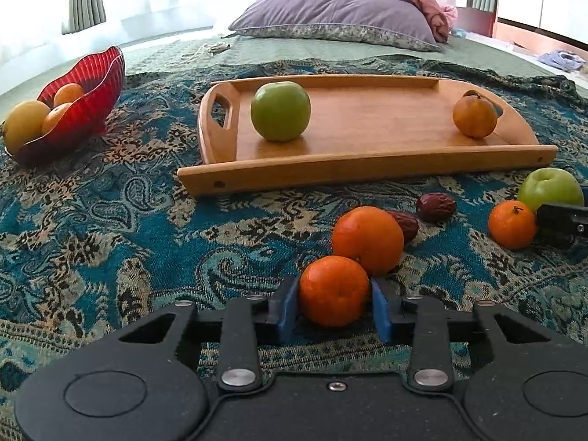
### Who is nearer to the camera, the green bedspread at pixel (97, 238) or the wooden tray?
The green bedspread.

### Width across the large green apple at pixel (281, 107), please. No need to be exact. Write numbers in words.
Two inches.

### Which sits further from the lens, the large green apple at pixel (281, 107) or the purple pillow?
The purple pillow.

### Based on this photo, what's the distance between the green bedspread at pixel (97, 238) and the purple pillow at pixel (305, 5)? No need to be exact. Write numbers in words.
Thirty-eight inches.

